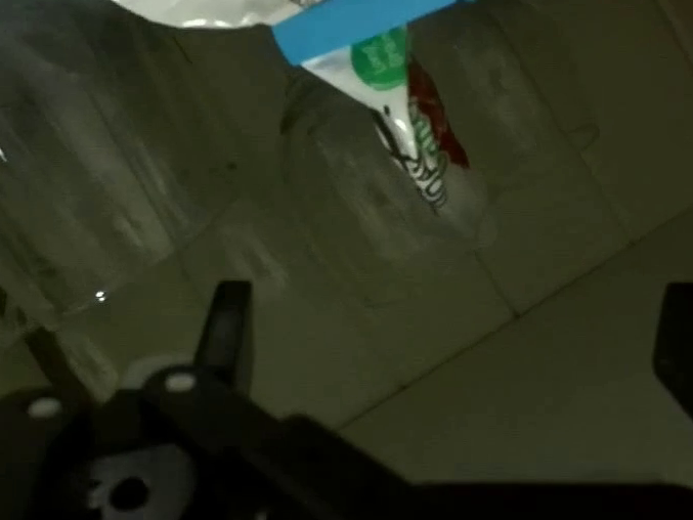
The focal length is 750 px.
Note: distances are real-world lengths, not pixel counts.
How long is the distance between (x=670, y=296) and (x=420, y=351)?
0.295 meters

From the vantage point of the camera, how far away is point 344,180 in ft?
1.104

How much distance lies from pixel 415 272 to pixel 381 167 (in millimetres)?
56

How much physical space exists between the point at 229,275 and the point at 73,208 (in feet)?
0.583

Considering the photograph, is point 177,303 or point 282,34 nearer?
point 282,34

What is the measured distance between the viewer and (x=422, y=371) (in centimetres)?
45.5

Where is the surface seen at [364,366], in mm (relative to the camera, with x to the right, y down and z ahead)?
(10, 63, 445)

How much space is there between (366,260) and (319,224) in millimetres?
28

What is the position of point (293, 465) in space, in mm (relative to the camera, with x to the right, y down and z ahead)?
(-6, 24, 90)

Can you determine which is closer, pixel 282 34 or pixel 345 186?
pixel 282 34

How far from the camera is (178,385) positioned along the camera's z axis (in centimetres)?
11.3

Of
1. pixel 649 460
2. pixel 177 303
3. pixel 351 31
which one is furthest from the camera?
pixel 177 303

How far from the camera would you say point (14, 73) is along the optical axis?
230 mm

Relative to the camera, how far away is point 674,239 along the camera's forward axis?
1.447 feet

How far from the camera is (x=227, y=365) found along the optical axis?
124 millimetres

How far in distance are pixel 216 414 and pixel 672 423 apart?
0.287 meters

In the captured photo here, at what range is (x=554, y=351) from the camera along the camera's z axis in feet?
1.373

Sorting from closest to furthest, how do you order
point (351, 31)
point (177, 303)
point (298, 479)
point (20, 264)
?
point (298, 479)
point (351, 31)
point (20, 264)
point (177, 303)

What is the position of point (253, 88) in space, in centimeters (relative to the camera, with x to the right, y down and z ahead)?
(-4.9, -9.0, 38.9)

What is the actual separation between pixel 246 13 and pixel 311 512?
151 millimetres

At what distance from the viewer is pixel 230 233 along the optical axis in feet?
1.335

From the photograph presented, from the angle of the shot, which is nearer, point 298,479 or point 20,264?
point 298,479

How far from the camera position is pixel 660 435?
340 mm
